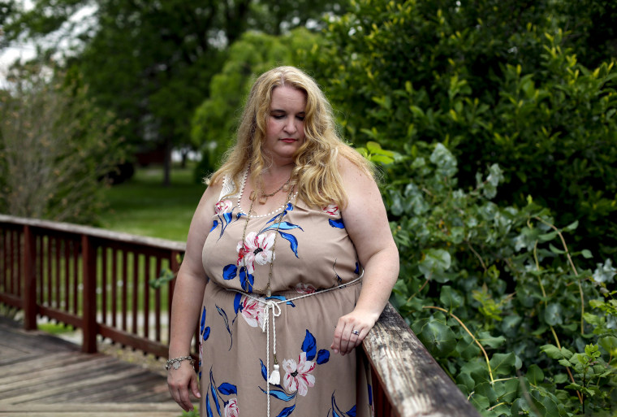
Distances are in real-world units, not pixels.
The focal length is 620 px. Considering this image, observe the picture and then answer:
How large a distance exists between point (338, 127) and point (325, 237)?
727mm

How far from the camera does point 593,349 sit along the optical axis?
6.60 ft

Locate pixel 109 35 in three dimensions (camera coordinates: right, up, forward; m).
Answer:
(-7.93, 6.88, 24.84)

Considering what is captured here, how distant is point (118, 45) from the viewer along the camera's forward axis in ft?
81.5

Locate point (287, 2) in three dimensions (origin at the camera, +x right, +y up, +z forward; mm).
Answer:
(-914, 9067, 27562)

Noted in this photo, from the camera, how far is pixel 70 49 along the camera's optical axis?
2425 cm

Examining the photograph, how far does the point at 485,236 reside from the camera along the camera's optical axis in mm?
2830

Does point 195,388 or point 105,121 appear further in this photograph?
point 105,121

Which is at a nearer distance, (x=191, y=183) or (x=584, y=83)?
(x=584, y=83)

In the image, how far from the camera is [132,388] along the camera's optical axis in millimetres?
4039

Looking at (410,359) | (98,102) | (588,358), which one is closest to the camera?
(410,359)

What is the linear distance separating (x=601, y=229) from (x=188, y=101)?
77.8 feet

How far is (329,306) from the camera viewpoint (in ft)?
6.18

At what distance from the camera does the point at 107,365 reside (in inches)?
177

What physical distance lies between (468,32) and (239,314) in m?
2.33

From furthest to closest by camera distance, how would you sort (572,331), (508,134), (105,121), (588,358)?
(105,121) → (508,134) → (572,331) → (588,358)

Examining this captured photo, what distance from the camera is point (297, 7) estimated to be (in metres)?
27.6

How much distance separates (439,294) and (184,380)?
4.02 ft

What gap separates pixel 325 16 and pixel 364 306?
2826 mm

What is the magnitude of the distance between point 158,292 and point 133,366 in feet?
2.07

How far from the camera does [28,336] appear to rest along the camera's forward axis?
5.28m

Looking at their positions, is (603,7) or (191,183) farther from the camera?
(191,183)

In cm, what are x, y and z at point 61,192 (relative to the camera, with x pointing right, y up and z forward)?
(-394, 26, 995)
